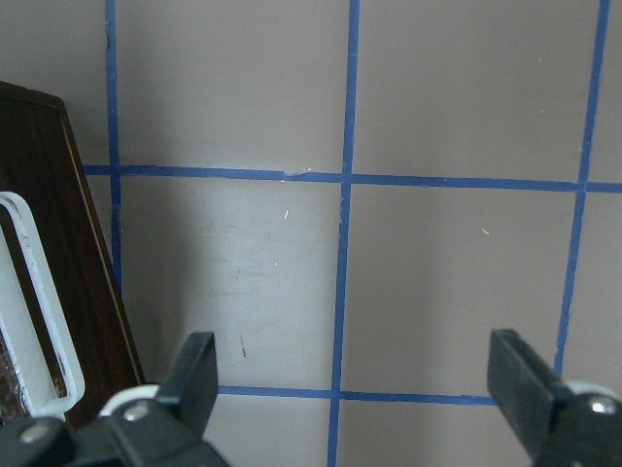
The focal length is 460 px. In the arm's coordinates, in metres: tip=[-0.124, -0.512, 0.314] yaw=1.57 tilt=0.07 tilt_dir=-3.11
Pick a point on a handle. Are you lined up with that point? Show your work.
Handle: pixel (40, 398)
Going straight down, the gripper lands at: (337, 228)
Error right in the image ≈ -0.215 m
Error up in the image ≈ -0.099 m
Image right, in the arm's axes = (cos(yaw), sin(yaw)) = (cos(1.57), sin(1.57)) = (0.001, 1.000)
Image up, in the arm's axes = (-sin(yaw), cos(yaw)) = (-1.000, 0.001)
Move = error right · image right + error up · image up = -0.215 · (0.001, 1.000) + (-0.099) · (-1.000, 0.001) = (0.099, -0.215) m
New position = tip + move = (-0.124, -0.512) + (0.099, -0.215) = (-0.025, -0.727) m
Distance to move = √(0.099² + (-0.215)²) = 0.237 m
Lined up (within 0.02 m)? 0.237 ≥ 0.02, so no
